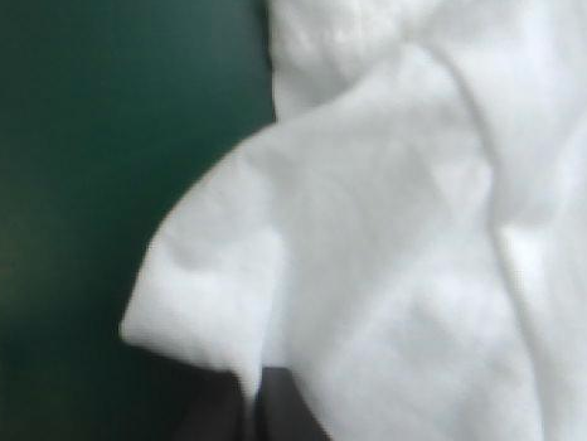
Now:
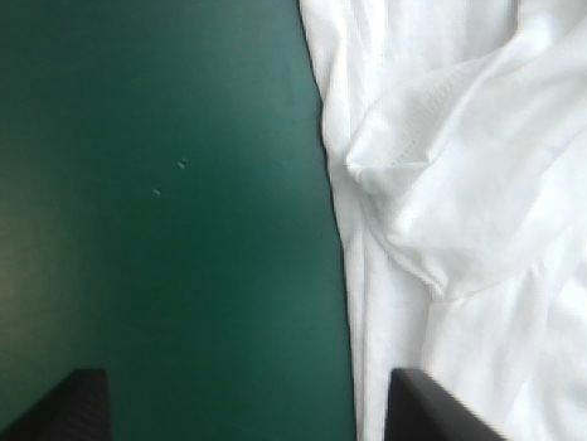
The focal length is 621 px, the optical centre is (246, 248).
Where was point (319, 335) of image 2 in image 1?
out of view
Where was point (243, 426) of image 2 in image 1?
out of view
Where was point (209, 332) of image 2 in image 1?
out of view
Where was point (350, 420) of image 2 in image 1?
out of view
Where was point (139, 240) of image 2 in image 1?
out of view
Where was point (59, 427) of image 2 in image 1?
on the gripper
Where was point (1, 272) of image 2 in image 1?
out of view
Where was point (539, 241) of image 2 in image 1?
out of view
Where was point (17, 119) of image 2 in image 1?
out of view
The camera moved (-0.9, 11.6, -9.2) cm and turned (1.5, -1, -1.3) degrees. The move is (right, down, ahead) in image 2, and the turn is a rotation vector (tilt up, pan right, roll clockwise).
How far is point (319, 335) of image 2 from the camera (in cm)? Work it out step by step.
Match in image 1: out of view, so can't triangulate
Depth ≈ 24.4 cm
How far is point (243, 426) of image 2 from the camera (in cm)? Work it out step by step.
Match in image 1: out of view, so can't triangulate
Depth ≈ 25.2 cm
